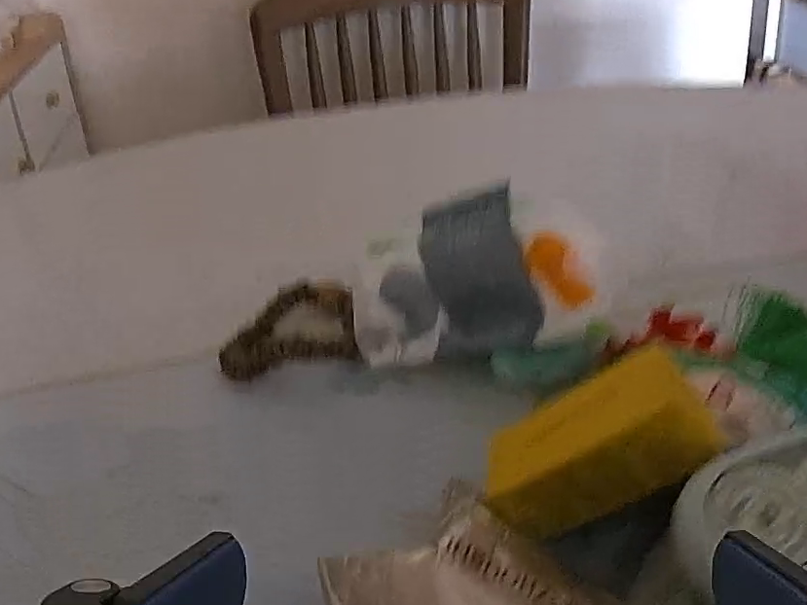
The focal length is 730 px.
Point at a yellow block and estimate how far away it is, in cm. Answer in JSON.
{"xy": [626, 435], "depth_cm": 22.5}
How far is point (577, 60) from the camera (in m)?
1.253
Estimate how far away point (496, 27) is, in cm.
113.4
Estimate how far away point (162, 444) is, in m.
0.298
